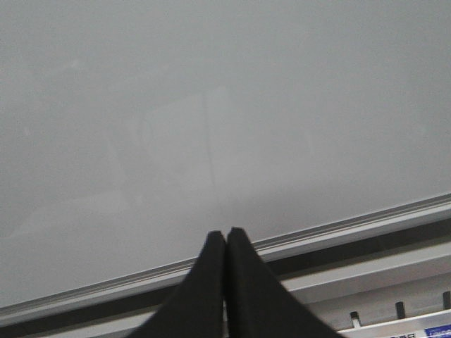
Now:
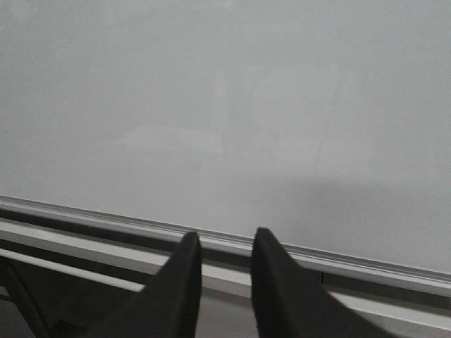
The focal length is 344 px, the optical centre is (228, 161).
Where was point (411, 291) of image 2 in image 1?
[308, 256]
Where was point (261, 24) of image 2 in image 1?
[54, 59]
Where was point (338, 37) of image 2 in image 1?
[126, 51]
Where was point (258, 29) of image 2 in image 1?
[53, 66]
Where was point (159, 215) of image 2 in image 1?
[47, 286]
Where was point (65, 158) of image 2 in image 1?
out of view
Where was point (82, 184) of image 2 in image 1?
out of view
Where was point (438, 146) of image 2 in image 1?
[253, 116]
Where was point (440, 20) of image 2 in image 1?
[198, 11]
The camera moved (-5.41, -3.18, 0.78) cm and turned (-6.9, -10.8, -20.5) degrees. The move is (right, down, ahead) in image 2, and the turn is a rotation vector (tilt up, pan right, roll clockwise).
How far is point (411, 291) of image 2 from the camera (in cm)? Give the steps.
Match in image 1: (308, 256)
Lens distortion: small
With the camera's turn undone = (308, 256) rotated by (6.9, 10.8, 20.5) degrees = (342, 251)
Disparity in x = 342 - 411 = -69 px
Pixels from centre = 342 - 228 = 114 px
Depth = (focal length · move right - pixels from centre · move ahead) / disparity = (344 · (-5.41) - 114 · 0.78) / (-69) = (-1861.04 - 88.92) / (-69) = -1949.96 / (-69) = 28.3 cm
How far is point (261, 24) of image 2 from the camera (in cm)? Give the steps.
Match in image 1: (54, 59)
Lens distortion: small
With the camera's turn undone = (54, 59) rotated by (6.9, 10.8, 20.5) degrees = (173, -23)
Disparity in x = 173 - 261 = -88 px
Pixels from centre = 173 - 228 = -55 px
Depth = (focal length · move right - pixels from centre · move ahead) / disparity = (344 · (-5.41) - (-55) · 0.78) / (-88) = (-1861.04 - (-42.9)) / (-88) = -1818.14 / (-88) = 20.7 cm
